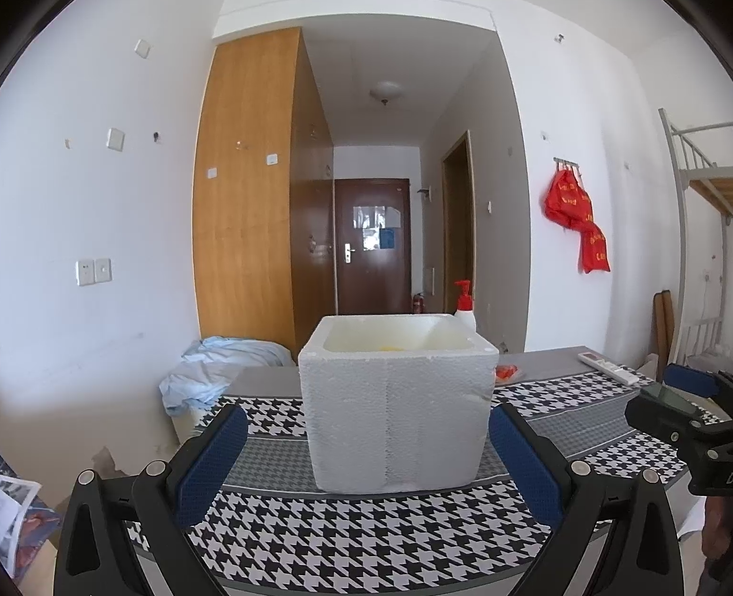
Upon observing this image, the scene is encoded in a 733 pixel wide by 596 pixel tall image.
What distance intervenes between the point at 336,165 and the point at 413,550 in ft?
13.870

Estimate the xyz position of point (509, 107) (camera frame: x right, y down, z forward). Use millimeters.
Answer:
(863, -1188, 1348)

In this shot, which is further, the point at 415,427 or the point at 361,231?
the point at 361,231

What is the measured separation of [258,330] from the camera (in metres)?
1.530

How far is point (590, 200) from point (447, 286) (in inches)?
71.84

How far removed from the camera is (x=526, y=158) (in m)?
1.311

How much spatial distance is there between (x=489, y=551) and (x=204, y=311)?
1706 millimetres

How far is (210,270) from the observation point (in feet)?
4.819

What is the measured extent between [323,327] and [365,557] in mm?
259

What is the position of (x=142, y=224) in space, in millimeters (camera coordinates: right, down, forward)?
(-986, -348, 981)

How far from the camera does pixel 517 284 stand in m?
1.552

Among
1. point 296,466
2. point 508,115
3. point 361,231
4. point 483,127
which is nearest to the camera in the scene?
point 296,466

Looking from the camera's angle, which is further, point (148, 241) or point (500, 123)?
point (500, 123)

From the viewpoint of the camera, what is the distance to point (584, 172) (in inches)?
51.69

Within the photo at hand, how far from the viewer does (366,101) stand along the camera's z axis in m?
2.497

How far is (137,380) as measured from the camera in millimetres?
912

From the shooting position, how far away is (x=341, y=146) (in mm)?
3789

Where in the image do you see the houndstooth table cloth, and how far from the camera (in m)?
(365, 531), 0.211 m
